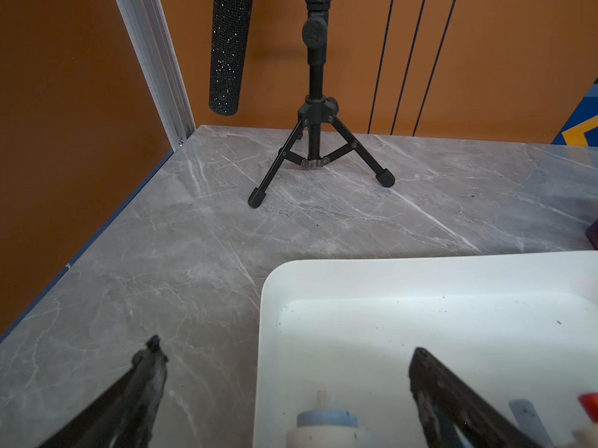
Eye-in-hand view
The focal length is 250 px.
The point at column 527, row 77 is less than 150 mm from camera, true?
nope
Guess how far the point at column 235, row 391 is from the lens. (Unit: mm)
168 mm
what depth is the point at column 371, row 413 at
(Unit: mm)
160 mm
